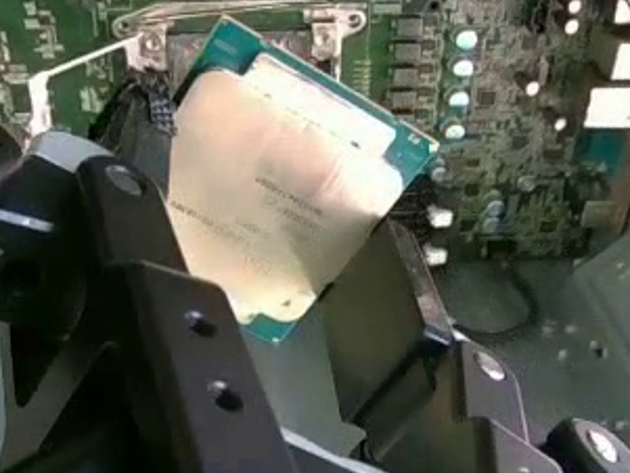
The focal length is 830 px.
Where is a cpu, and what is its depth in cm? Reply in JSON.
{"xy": [279, 185], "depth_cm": 15.3}
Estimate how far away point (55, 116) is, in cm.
36.6
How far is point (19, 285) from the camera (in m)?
0.11
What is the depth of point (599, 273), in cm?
33.2
